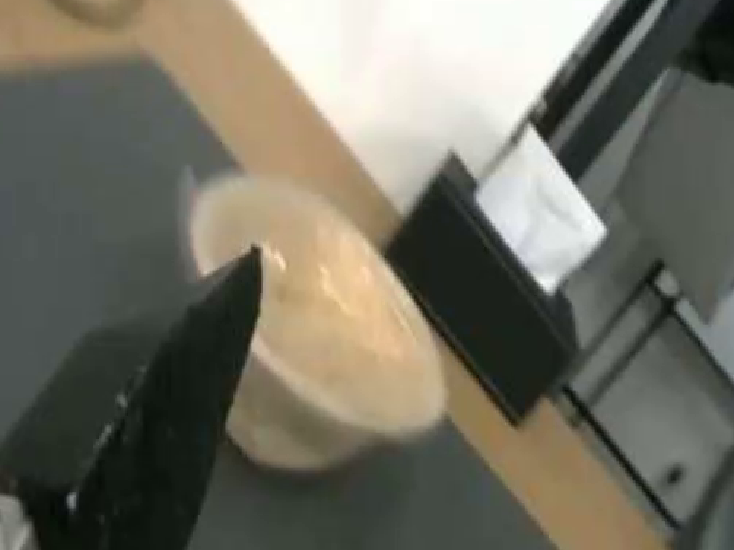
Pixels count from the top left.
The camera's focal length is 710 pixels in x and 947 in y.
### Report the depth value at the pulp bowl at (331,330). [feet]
Close to 1.5 ft.

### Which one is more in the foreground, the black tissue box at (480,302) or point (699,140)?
It looks like the black tissue box at (480,302) is nearer.

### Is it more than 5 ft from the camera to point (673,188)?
Yes.

